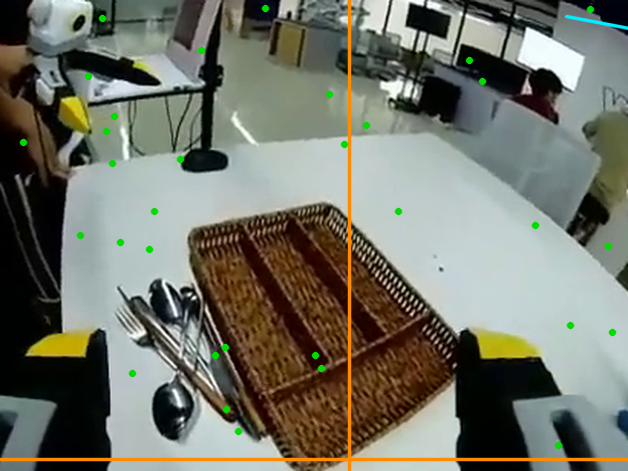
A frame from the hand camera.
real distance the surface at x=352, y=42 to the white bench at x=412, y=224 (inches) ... 215
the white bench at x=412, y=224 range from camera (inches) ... 26
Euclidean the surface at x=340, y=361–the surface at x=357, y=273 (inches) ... 8
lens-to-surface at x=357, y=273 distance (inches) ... 20
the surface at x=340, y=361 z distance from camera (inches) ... 13
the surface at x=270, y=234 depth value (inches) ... 21
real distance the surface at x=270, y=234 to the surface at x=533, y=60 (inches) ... 124
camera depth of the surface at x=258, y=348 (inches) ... 15
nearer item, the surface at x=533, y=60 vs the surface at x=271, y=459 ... surface at x=271, y=459
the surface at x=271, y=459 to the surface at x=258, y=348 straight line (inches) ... 6
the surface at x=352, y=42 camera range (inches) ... 195
